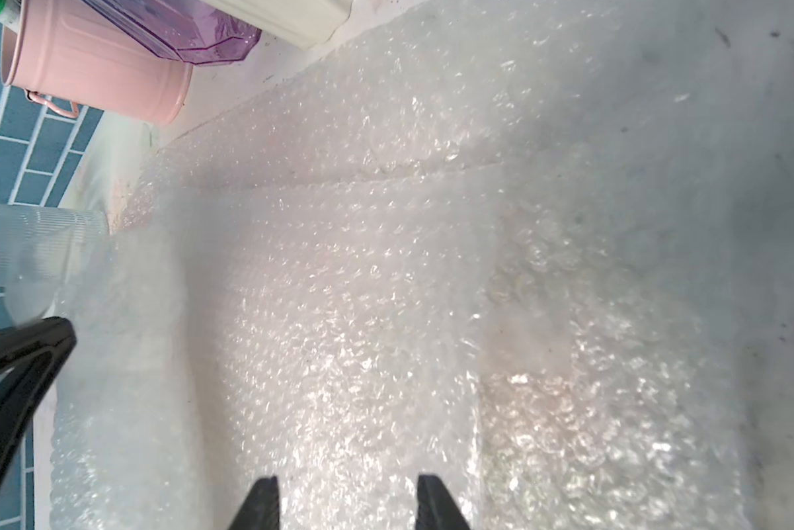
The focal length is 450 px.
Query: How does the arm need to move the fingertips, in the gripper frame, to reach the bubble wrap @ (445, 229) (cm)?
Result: right 4.4, up 1.0 and forward 10.1
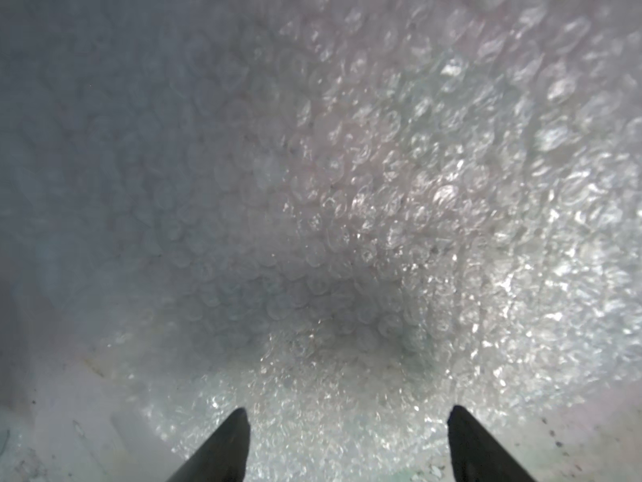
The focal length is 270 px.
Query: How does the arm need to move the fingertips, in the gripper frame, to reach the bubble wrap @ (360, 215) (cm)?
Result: right 0.4, up 5.8 and forward 2.8
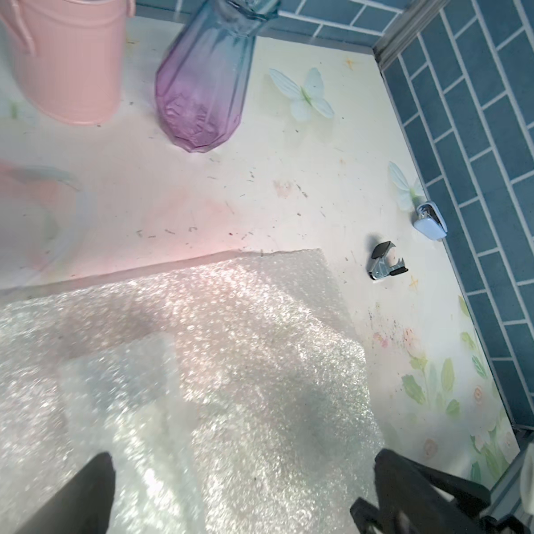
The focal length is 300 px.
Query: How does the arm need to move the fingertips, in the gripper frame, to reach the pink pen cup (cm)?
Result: left 12.4, up 13.9 and forward 20.0
